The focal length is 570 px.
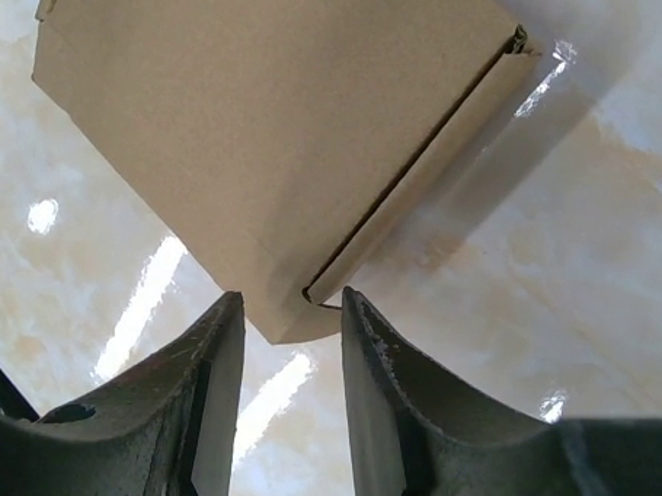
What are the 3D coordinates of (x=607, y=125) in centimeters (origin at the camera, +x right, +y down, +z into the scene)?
(6.7, -3.0, 13.9)

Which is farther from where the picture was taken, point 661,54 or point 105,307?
point 105,307

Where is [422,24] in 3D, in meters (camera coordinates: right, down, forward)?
(0.020, -0.049, 0.124)

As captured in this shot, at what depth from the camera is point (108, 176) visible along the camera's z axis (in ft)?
0.715

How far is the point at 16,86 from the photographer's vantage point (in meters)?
0.228

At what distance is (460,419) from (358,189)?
0.250ft

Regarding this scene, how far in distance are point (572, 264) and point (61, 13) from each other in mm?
170

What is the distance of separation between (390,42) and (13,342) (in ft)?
0.802

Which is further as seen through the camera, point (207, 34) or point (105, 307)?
point (105, 307)

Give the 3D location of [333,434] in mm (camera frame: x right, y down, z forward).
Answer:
(1, 65, 201)

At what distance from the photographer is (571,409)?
16.2 centimetres

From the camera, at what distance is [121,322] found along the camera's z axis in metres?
0.236

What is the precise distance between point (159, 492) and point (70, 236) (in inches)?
7.92

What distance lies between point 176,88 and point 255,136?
0.030 m

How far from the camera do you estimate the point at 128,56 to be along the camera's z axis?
0.544ft

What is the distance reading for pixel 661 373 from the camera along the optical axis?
0.149 metres

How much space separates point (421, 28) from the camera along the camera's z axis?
0.124m

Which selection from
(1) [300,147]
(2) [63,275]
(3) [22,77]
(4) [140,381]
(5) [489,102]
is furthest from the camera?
(2) [63,275]

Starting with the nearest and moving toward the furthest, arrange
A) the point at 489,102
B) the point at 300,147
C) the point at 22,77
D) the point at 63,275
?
the point at 489,102 → the point at 300,147 → the point at 22,77 → the point at 63,275

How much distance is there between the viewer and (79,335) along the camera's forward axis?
25.1 centimetres

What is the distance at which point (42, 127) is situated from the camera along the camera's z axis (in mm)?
227

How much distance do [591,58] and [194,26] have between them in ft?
0.336
